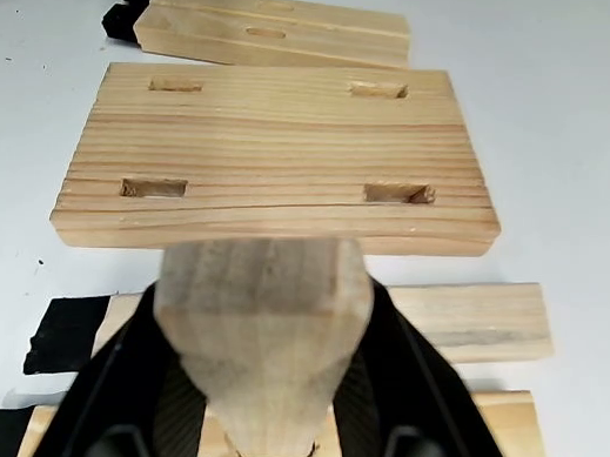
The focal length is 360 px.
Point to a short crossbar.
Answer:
[261,331]

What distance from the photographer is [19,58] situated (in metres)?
0.27

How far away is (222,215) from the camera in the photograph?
184 millimetres

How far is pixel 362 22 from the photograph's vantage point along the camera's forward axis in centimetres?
28.9

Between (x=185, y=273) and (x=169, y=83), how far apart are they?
0.22 m

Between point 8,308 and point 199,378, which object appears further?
point 8,308

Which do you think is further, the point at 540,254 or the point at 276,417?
the point at 540,254

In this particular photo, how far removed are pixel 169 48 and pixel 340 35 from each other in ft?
0.43

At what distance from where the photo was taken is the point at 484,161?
0.25m

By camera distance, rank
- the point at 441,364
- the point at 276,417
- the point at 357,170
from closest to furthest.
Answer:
the point at 441,364 → the point at 276,417 → the point at 357,170

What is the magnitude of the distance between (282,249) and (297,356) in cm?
2.1

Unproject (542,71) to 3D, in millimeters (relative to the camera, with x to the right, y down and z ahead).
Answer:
(184, -122, 300)

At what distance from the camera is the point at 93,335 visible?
0.507ft

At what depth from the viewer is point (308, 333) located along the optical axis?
0.202 feet

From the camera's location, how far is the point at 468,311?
6.64 inches

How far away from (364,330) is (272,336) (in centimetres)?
1.7

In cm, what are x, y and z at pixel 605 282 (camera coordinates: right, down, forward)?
(16.3, 3.0, 20.5)

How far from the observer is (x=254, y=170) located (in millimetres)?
200
